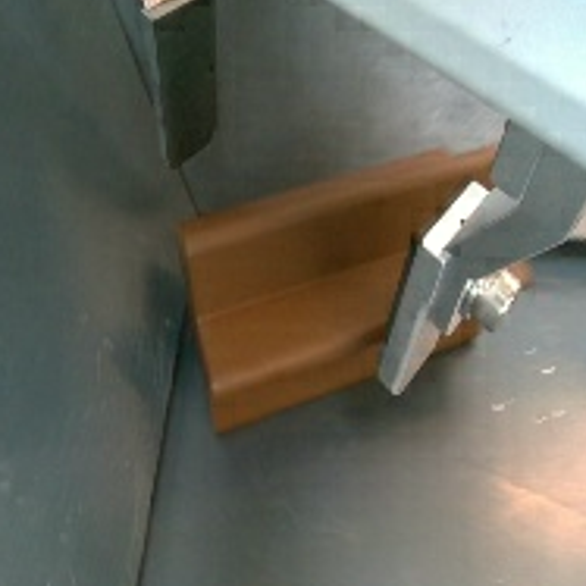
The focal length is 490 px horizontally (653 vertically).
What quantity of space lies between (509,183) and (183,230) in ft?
0.259

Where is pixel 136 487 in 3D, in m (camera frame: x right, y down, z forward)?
(-0.044, 0.041, 0.133)

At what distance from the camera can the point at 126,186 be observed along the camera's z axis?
0.551 ft

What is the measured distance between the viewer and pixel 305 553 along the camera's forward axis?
13.9 centimetres

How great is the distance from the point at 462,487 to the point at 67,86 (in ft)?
0.522

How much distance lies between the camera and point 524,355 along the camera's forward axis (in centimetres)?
18.2

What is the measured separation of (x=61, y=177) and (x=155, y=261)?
1.47 inches

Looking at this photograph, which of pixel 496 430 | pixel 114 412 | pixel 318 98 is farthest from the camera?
pixel 318 98

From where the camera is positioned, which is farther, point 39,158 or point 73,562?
point 39,158

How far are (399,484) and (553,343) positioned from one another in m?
0.077

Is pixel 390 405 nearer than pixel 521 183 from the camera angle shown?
No

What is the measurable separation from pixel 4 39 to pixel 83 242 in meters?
0.051

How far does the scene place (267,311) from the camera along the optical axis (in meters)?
0.144

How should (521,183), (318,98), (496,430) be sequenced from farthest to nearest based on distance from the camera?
(318,98) > (496,430) > (521,183)

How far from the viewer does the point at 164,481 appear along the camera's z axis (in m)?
0.147

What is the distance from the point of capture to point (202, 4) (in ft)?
0.457

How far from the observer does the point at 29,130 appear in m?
0.140

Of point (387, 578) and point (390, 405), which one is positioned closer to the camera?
point (387, 578)

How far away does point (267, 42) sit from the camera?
7.67 inches

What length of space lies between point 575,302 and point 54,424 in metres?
0.188

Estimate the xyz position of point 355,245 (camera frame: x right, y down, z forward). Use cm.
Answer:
(1.9, -1.0, 15.3)

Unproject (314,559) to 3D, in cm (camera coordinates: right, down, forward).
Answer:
(0.6, 5.8, 13.9)

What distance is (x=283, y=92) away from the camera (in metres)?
0.196
